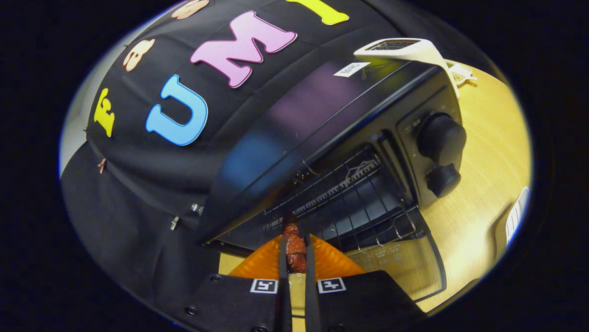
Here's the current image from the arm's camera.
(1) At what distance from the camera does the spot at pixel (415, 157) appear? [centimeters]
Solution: approx. 8.7 centimeters
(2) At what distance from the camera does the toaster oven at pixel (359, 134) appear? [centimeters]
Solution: approx. 7.5 centimeters
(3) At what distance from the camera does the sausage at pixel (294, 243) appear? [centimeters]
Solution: approx. 11.5 centimeters
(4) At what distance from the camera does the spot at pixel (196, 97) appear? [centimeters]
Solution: approx. 49.5 centimeters
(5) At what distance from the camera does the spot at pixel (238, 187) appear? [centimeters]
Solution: approx. 14.0 centimeters
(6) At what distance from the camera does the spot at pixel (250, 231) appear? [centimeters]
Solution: approx. 23.5 centimeters
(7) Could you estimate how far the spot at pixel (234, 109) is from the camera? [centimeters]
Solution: approx. 55.2 centimeters
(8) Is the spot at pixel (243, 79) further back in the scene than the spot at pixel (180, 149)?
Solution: no
